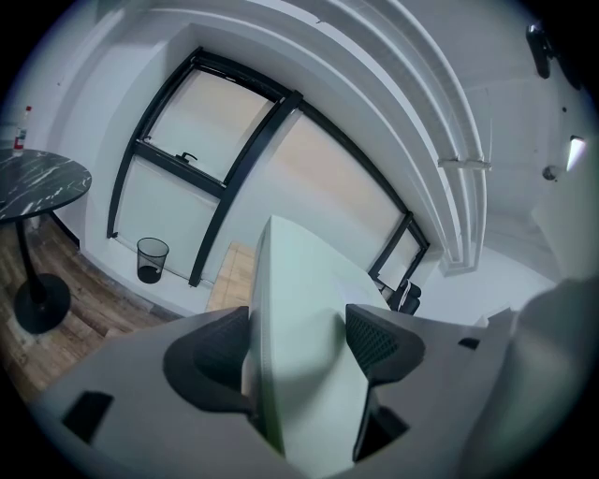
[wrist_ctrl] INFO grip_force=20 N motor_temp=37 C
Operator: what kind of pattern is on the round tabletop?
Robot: White marble-like veining on black
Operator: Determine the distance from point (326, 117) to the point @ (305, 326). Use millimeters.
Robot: around 1228 millimeters
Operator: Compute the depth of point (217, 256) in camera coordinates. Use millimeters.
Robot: around 997 millimeters
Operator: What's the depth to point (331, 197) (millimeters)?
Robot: around 1096 millimeters
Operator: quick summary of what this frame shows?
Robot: A wide-angle view past two dark gripper fingers around a pale, flat-sided object, in a white room with black-framed windows, a round table, a mesh bin and a wood-look floor.
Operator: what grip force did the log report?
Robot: The log reported a grip force of 20 N.
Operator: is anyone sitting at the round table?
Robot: No, nobody's there.
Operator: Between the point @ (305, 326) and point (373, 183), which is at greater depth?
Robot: point (373, 183)
